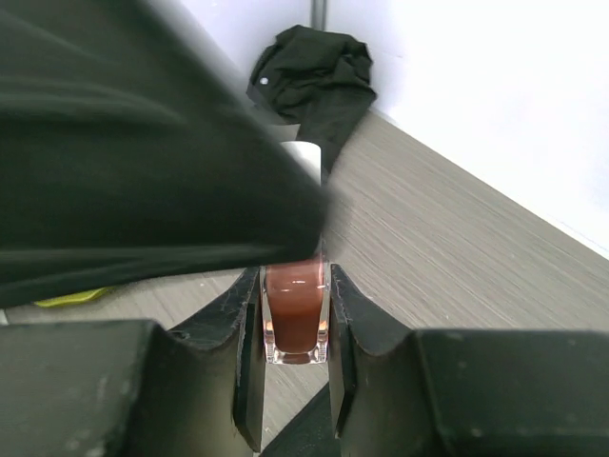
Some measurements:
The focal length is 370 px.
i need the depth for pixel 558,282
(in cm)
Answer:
52.9 cm
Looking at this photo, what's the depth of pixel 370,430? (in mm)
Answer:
64 mm
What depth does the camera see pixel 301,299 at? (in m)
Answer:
0.105 m
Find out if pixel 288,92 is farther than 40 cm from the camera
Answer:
Yes
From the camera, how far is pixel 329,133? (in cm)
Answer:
65.8 cm
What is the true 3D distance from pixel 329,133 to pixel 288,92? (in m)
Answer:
0.144 m
